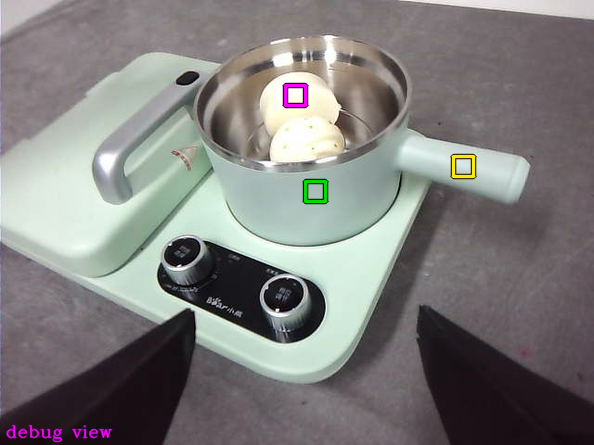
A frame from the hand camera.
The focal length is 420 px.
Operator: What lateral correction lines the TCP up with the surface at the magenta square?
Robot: left 0.7 cm
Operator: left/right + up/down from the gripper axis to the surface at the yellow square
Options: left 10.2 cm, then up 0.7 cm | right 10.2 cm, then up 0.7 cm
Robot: right 10.2 cm, then up 0.7 cm
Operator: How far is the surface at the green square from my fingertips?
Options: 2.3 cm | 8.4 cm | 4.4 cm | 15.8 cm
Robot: 15.8 cm
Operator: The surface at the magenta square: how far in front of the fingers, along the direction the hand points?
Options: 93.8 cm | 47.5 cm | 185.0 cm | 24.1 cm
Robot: 24.1 cm
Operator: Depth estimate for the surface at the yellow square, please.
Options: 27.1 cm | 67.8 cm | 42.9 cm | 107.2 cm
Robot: 27.1 cm
